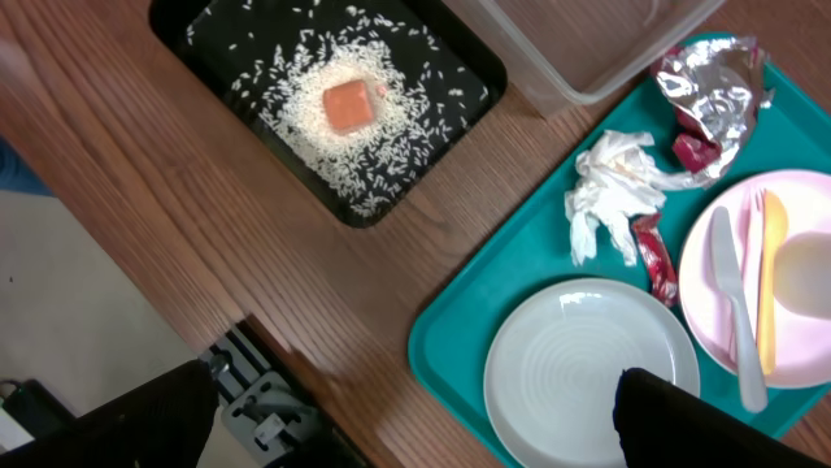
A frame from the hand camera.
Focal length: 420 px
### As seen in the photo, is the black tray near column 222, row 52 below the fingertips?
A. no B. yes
A

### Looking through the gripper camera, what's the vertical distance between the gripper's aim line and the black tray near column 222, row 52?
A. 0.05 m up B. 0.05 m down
A

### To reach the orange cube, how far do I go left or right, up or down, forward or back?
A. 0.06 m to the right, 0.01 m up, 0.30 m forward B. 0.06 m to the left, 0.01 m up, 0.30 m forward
B

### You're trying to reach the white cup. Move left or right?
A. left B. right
B

